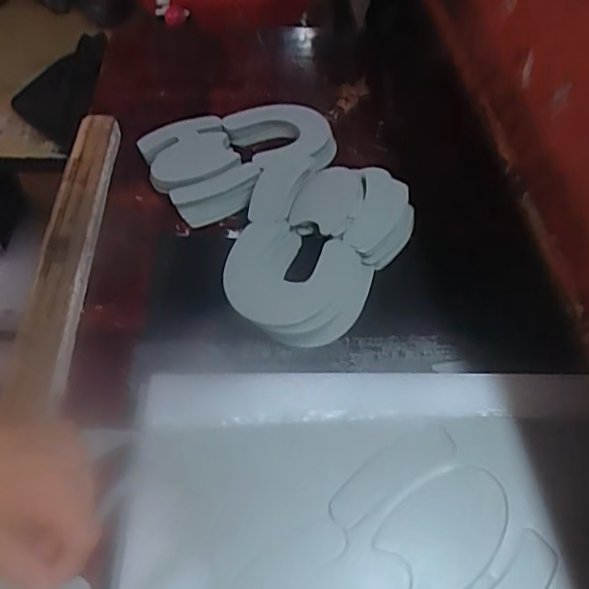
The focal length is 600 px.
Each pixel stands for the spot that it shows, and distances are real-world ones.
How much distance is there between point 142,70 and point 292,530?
55.5 centimetres

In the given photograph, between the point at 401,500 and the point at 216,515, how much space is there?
10.5 centimetres

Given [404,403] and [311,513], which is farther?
[404,403]

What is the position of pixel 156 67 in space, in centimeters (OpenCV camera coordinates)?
(-15.9, -26.1, 69.3)

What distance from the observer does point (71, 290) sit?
0.459 metres

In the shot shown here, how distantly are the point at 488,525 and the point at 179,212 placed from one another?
354 mm

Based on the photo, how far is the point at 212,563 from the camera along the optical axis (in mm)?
322

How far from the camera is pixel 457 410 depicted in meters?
0.379

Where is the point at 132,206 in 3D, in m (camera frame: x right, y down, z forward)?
(-0.147, -0.079, 0.545)

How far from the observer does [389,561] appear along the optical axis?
12.74 inches

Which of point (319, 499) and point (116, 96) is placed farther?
point (116, 96)

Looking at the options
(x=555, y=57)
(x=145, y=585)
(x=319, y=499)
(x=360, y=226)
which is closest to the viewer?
(x=145, y=585)

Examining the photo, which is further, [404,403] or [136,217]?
[136,217]

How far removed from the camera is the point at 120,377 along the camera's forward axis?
454 millimetres

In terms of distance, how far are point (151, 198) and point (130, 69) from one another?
0.771 feet

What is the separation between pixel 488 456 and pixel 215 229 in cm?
29.8

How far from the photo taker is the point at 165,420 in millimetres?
369

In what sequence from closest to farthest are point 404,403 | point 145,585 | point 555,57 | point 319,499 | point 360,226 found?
point 145,585
point 319,499
point 404,403
point 360,226
point 555,57

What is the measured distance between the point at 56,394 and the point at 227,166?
0.846 ft

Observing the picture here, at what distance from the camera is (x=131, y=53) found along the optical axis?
2.391 feet

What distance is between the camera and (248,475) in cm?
35.2

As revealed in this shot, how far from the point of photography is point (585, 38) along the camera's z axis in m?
0.562

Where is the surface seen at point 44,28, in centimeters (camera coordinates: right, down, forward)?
(-47.5, -50.6, 114.3)
